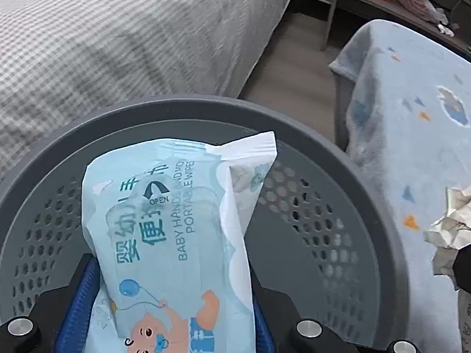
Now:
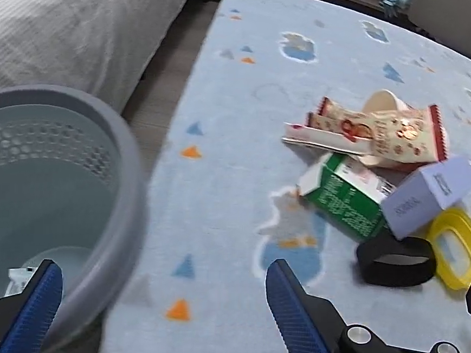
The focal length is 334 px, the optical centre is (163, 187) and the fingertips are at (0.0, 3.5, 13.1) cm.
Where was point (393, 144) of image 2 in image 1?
out of view
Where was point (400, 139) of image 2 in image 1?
out of view
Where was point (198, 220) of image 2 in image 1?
[427, 302]
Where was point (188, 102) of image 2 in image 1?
[393, 159]
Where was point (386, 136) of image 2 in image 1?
out of view
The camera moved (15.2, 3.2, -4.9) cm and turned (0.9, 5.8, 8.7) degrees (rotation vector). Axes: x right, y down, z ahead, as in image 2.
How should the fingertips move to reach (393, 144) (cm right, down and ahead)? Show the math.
Match in image 1: out of view, so can't triangulate
Depth by eye ≈ 20.5 cm
Right of the camera ≈ 17.1 cm
Down from the camera ≈ -3.2 cm
Offset = (right, down, depth) - fingertips = (17.1, -3.2, 20.5) - (0.0, 3.5, 13.1) = (17.1, -6.7, 7.4) cm
Would closing now pinch that exact spot? no
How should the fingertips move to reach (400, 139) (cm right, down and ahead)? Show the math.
Match in image 1: out of view, so can't triangulate
Depth by eye ≈ 20.0 cm
Right of the camera ≈ 17.5 cm
Down from the camera ≈ -3.6 cm
Offset = (right, down, depth) - fingertips = (17.5, -3.6, 20.0) - (0.0, 3.5, 13.1) = (17.5, -7.1, 6.9) cm
Would closing now pinch that exact spot? no
